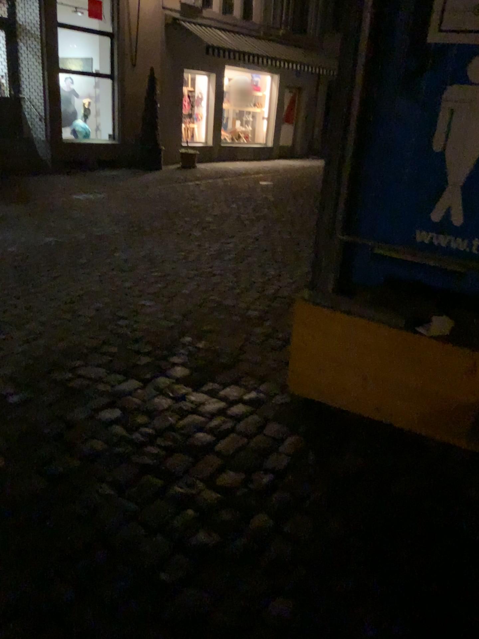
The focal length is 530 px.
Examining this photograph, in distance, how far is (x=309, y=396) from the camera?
262cm

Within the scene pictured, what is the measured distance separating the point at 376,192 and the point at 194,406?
133cm

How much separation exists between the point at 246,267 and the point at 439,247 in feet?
9.30

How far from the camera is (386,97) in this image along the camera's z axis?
88.4 inches

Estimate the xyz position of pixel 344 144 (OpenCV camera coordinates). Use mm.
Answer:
(455, -722, 2275)

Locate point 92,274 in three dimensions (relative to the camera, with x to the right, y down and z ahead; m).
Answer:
(-1.30, -0.34, 4.70)

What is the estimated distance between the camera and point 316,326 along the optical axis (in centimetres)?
248

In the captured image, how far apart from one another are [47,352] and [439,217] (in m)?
2.35

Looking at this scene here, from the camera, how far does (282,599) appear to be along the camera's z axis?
1572mm

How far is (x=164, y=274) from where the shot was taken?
15.5 ft

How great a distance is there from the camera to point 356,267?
2.46 meters

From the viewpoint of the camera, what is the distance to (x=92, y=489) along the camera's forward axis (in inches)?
80.9

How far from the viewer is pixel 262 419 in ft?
8.26

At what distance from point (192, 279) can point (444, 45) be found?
294 cm

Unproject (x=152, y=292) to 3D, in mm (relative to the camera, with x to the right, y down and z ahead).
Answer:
(-700, -166, 4285)

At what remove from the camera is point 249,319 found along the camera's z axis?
12.2 feet

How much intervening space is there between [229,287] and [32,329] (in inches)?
62.6

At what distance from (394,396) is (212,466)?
2.81ft
